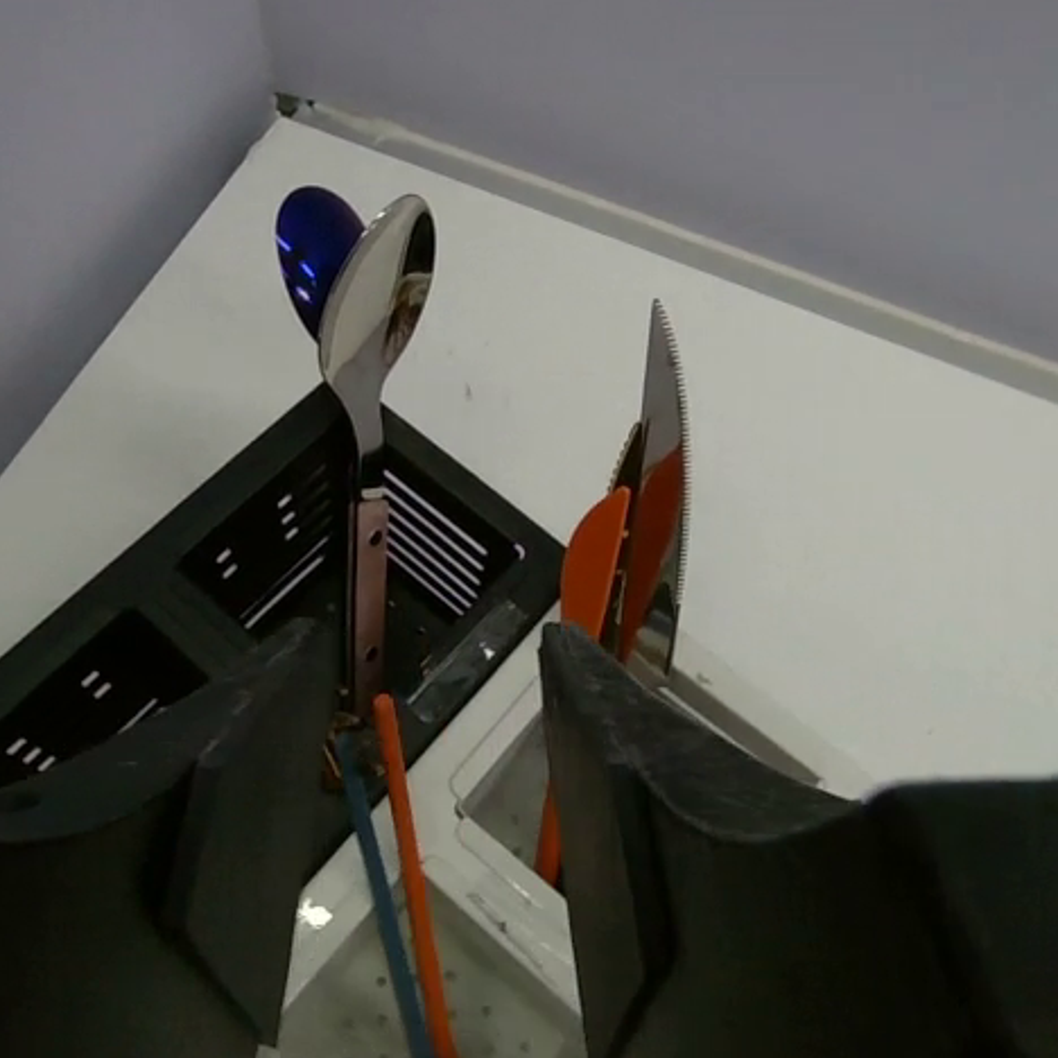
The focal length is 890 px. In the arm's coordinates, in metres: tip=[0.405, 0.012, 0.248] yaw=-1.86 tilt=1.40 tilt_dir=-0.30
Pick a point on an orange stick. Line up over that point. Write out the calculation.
Orange stick: pixel (423, 934)
Going straight down, the gripper lands at: (414, 786)
Gap right in the picture ≈ 0.004 m
Gap up in the picture ≈ -0.037 m
Picture right, in the arm's axes = (cos(yaw), sin(yaw)) = (cos(-1.86), sin(-1.86)) = (-0.285, -0.958)
Picture up, in the arm's axes = (-sin(yaw), cos(yaw)) = (0.958, -0.285)
Move = gap right × picture right + gap up × picture up = 0.004 × (-0.285, -0.958) + (-0.037) × (0.958, -0.285) = (-0.037, 0.007) m
Goal = tip + move = (0.405, 0.012) + (-0.037, 0.007) = (0.368, 0.019) m
Length of the move = √((-0.037)² + 0.007²) = 0.038 m
Already lined up (within 0.02 m)? 0.038 ≥ 0.02, so no
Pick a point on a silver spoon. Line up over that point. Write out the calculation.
Silver spoon: pixel (383, 283)
Going straight down, the gripper lands at: (414, 786)
Gap right in the picture ≈ -0.014 m
Gap up in the picture ≈ 0.130 m
Picture right, in the arm's axes = (cos(yaw), sin(yaw)) = (cos(-1.86), sin(-1.86)) = (-0.285, -0.958)
Picture up, in the arm's axes = (-sin(yaw), cos(yaw)) = (0.958, -0.285)
Move = gap right × picture right + gap up × picture up = -0.014 × (-0.285, -0.958) + 0.130 × (0.958, -0.285) = (0.129, -0.024) m
Goal = tip + move = (0.405, 0.012) + (0.129, -0.024) = (0.534, -0.012) m
Length of the move = √(0.129² + (-0.024)²) = 0.131 m
Already lined up (within 0.02 m)? 0.131 ≥ 0.02, so no
